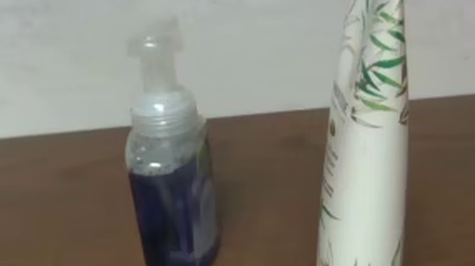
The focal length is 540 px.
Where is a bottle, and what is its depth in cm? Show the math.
Position in the image: (169, 153)
Endpoints: (125, 158), (208, 149)
Span in pixels = sqrt((208 - 125)^2 + (158 - 149)^2) = 83 px
True span ≈ 5.4 cm
Depth = focal length * true span / span in pixels = 540 * 5.4 / 83 = 35.1 cm
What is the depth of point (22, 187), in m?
0.518
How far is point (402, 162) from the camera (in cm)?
26.8
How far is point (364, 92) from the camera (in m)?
0.252
